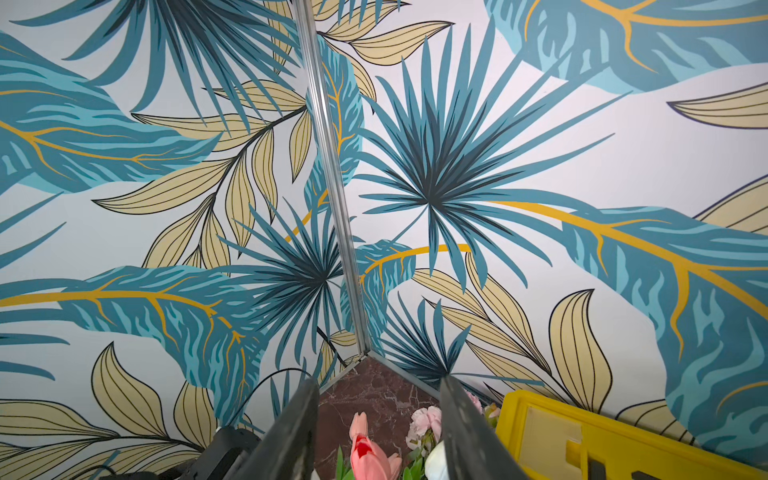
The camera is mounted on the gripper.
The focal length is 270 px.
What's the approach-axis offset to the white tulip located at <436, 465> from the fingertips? roughly 7.4 centimetres
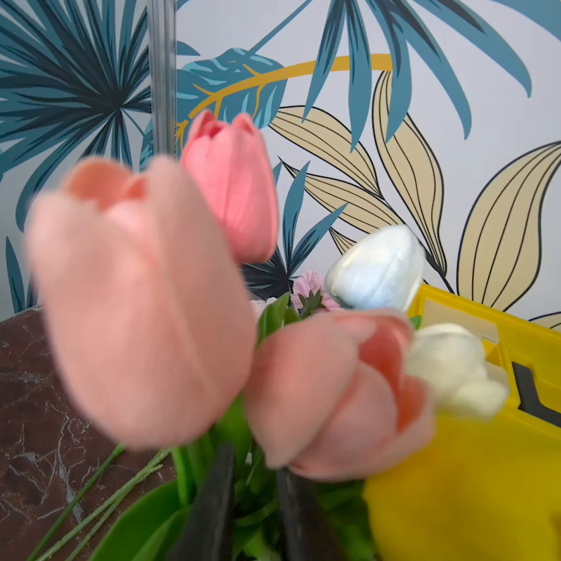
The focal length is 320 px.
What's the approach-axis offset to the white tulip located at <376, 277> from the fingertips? roughly 4.9 centimetres
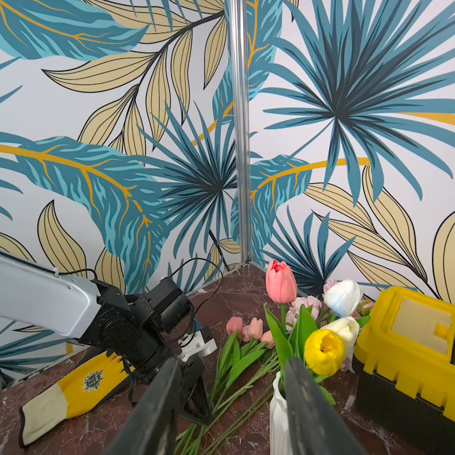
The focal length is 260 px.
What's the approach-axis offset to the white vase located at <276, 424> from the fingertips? roughly 12.8 centimetres
